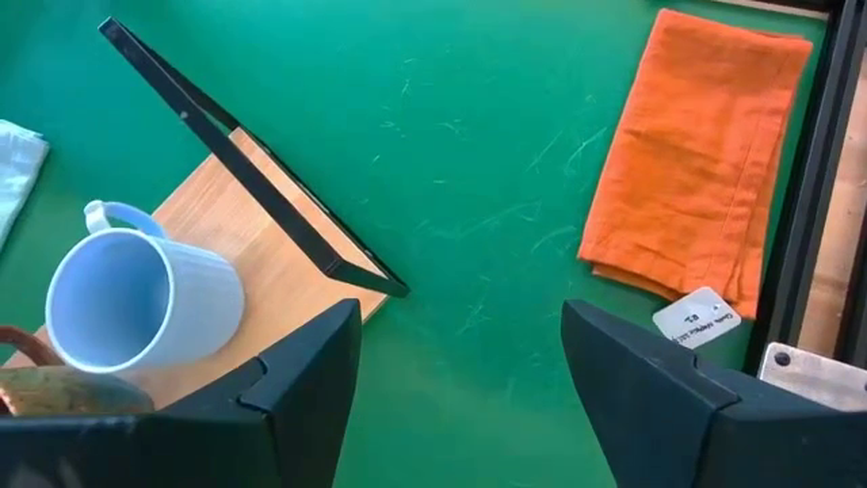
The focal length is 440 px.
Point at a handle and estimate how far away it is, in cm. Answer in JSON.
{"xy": [100, 209], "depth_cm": 29.7}
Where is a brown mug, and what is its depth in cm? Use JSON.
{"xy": [49, 388], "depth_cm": 26.2}
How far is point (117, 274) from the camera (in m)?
0.30
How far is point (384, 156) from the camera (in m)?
0.41
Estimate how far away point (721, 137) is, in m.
0.36
